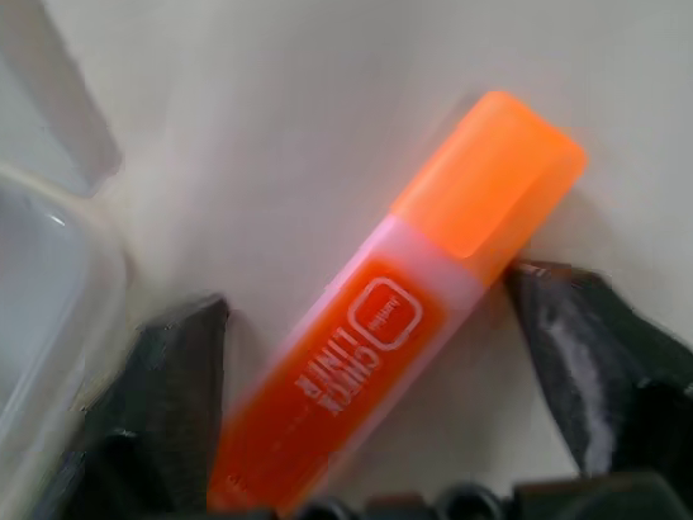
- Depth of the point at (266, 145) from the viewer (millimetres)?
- 109 mm.
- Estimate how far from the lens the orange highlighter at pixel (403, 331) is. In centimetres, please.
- 9.0 cm.
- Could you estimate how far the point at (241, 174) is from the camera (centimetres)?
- 10.8 cm.
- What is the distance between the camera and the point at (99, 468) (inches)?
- 2.4 in.
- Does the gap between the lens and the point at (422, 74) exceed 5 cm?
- Yes.
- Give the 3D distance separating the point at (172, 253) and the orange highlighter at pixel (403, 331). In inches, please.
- 2.0 in.
